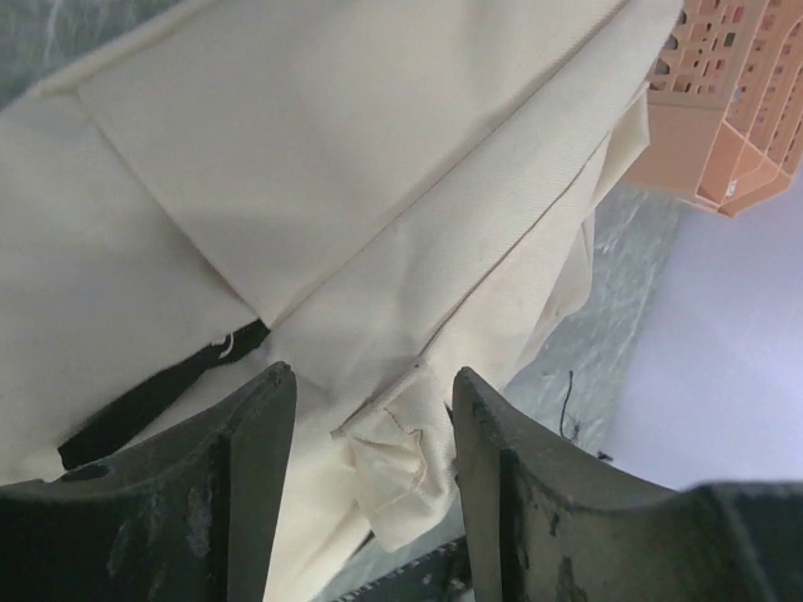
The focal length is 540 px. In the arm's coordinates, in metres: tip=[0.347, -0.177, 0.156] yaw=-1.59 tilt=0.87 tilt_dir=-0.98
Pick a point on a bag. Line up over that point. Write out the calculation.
Bag: at (341, 164)
Where the gripper would land: (265, 305)
Offset right in the image ~ 0.032 m
Offset up in the image ~ 0.044 m
Image right, in the arm's axes = (cos(yaw), sin(yaw)) = (cos(-1.59), sin(-1.59)) = (-0.019, -1.000)
Image up, in the arm's axes = (-sin(yaw), cos(yaw)) = (1.000, -0.019)
Move = offset right * image right + offset up * image up = 0.032 * (-0.019, -1.000) + 0.044 * (1.000, -0.019) = (0.043, -0.033) m
Goal = tip + move = (0.347, -0.177) + (0.043, -0.033) = (0.390, -0.210) m
Length of the move = sqrt(0.043**2 + (-0.033)**2) = 0.054 m
Lined up already (within 0.02 m)? 0.054 >= 0.02, so no
